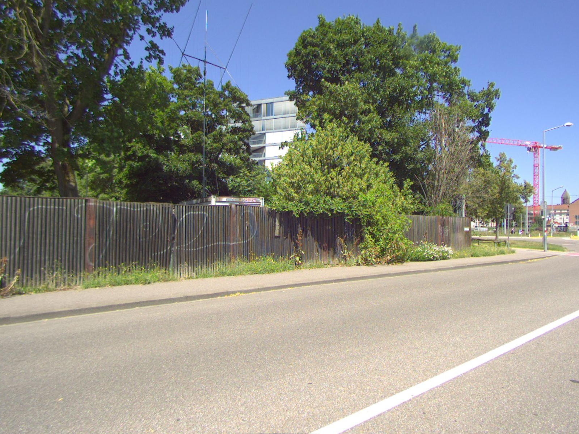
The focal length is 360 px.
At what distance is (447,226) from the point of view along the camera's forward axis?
19153 millimetres

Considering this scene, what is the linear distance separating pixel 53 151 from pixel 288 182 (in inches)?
408

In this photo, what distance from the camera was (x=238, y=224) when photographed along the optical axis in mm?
11159

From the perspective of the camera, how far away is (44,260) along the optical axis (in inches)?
314

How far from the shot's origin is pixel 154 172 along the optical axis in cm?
2594

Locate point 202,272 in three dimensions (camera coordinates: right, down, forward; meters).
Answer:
(-2.46, 1.50, 9.91)

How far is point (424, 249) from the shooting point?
16191mm

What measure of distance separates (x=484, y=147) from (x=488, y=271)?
51.7 feet

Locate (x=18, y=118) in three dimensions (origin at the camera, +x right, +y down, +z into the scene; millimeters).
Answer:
(-11021, -3864, 14151)

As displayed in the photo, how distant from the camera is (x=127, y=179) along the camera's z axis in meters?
32.5

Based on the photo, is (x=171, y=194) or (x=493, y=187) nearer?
(x=171, y=194)

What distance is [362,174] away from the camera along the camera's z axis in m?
16.6

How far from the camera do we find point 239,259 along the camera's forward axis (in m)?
10.9

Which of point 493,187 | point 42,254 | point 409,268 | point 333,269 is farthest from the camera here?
point 493,187

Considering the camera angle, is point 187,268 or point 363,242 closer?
point 187,268

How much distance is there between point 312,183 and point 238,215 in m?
6.48

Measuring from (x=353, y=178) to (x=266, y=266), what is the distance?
6.96 m

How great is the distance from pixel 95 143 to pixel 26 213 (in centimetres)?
745

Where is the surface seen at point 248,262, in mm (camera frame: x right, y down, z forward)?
(-1244, 1333, 10839)

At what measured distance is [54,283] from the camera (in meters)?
7.91

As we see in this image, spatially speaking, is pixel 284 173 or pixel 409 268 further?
pixel 284 173

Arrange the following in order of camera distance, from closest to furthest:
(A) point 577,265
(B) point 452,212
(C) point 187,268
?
(C) point 187,268 < (A) point 577,265 < (B) point 452,212

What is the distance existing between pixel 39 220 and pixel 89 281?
5.57 feet
